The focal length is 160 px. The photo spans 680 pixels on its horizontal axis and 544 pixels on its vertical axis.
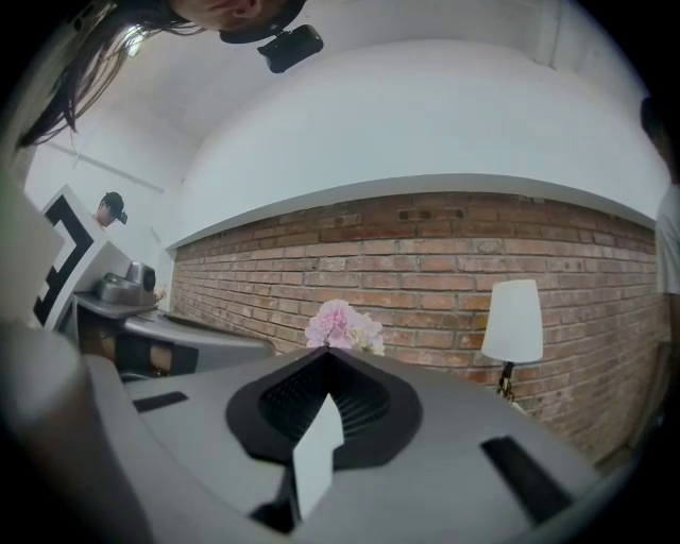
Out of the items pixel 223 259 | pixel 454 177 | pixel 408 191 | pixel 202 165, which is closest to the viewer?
pixel 454 177

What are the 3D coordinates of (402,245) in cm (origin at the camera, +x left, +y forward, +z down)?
(-22.9, 50.8, -8.5)

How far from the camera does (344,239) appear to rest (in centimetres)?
59.6

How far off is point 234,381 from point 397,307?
0.50 metres

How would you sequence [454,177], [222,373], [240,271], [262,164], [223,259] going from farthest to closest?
[223,259] > [240,271] > [262,164] > [454,177] > [222,373]

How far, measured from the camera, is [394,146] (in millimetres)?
413

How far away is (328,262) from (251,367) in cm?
54.1

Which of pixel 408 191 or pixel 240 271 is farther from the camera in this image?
pixel 240 271

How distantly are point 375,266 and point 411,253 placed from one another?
127 mm

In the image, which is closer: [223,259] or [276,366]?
[276,366]

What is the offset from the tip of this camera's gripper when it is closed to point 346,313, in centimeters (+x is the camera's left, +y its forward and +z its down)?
(-2.7, 12.3, 0.9)

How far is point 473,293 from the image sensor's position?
1.295ft

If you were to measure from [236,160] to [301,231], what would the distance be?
70.3cm

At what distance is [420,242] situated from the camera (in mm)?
485

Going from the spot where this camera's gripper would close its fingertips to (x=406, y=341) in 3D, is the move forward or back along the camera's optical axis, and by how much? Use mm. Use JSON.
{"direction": "forward", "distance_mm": 346}

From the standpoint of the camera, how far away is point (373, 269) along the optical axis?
535mm

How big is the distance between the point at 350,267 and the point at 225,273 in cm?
78.2

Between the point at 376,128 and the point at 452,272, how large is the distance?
21.79 inches

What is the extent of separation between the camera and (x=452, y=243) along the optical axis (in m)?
0.44

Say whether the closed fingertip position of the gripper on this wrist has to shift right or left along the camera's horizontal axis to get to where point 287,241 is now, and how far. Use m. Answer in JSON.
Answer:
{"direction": "left", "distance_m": 0.202}

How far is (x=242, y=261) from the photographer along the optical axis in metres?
0.82

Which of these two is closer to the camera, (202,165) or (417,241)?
(417,241)

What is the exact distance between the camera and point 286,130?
642 mm

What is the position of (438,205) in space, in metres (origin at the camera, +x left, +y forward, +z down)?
(-0.361, 0.473, -0.227)

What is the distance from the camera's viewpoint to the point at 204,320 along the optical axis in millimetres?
926

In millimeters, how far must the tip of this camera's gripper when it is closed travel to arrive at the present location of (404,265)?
462

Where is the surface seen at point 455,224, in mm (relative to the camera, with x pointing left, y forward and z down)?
(-401, 444, -154)
